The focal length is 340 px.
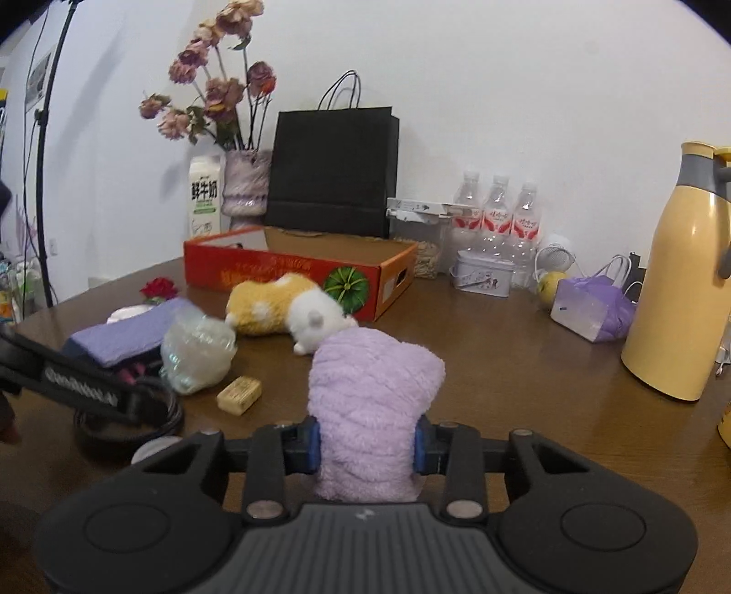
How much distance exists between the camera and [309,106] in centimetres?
65.9

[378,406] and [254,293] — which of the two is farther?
[254,293]

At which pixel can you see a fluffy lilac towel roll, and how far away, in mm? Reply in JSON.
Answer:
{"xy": [372, 401], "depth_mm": 113}

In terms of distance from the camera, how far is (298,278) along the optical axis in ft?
1.177

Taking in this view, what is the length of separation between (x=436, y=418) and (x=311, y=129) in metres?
0.595

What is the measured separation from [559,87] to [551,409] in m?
0.683

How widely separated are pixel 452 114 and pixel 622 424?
2.130 ft

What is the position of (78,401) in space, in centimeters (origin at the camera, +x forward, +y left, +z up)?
(12.4, 14.7, -3.7)

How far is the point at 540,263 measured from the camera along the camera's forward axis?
602 mm

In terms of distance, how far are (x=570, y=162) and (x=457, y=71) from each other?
31.2 centimetres

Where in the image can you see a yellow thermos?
(680,283)

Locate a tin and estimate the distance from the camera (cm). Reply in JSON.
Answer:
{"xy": [482, 277], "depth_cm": 57.4}

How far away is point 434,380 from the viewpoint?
0.412 ft

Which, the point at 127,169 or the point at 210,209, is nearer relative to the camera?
the point at 210,209

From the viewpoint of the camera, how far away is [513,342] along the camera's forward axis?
0.395 meters

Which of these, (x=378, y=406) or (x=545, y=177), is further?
(x=545, y=177)

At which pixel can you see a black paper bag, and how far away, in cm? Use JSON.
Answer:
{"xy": [334, 174], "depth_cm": 60.1}

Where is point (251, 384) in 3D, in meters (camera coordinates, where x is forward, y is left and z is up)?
(0.248, 0.088, -0.042)

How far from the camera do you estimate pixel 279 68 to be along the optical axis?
63.4 cm

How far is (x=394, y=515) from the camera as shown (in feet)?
0.181

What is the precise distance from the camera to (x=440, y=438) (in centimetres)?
10.2

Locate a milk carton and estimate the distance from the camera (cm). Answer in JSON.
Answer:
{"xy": [206, 200], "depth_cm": 64.4}
